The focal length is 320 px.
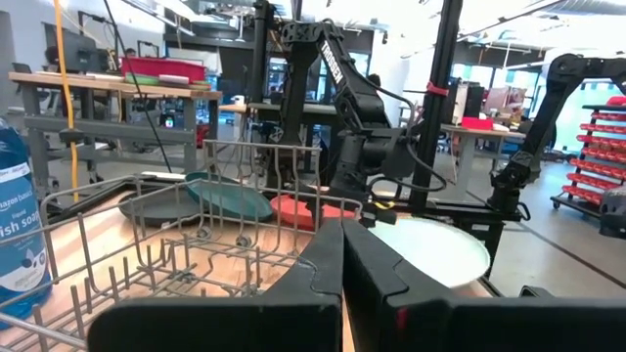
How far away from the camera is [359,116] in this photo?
527 mm

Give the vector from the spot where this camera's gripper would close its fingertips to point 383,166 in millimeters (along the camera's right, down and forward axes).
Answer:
(95, -38, 381)

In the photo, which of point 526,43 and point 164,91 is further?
point 526,43

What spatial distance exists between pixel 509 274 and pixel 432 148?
2221 millimetres

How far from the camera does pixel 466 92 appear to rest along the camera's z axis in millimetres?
3511

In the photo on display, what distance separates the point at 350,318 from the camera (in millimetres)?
90

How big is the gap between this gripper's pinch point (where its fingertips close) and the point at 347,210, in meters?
0.446

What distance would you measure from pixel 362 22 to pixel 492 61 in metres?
2.453

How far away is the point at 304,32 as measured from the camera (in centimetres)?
62.0

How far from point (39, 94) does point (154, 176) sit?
236.1 cm

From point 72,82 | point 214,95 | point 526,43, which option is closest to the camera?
point 72,82

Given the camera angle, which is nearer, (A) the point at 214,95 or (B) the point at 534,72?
(A) the point at 214,95

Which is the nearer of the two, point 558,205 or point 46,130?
point 46,130

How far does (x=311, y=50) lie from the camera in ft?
2.216

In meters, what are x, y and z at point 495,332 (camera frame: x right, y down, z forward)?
(0.020, 0.017, 0.035)

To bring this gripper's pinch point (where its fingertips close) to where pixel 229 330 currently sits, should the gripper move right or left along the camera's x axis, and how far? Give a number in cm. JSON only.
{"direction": "left", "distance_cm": 2.0}

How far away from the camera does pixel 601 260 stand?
9.357ft

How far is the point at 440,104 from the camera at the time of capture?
756 millimetres

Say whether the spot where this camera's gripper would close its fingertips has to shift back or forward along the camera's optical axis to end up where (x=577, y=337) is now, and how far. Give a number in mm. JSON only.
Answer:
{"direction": "back", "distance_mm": 74}

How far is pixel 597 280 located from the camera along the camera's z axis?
2.498 m

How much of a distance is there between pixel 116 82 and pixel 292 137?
6.970ft

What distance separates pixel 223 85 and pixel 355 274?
19.310 feet

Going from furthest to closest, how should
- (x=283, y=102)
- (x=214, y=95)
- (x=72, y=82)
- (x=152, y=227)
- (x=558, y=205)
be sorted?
(x=558, y=205) → (x=214, y=95) → (x=72, y=82) → (x=283, y=102) → (x=152, y=227)

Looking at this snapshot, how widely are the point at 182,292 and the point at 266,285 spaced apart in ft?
0.363

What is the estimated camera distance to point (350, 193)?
50.6cm

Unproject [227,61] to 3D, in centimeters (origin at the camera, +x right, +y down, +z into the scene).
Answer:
(-153.0, -205.0, 547.9)

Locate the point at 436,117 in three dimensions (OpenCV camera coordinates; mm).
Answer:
(293, -149, 764)
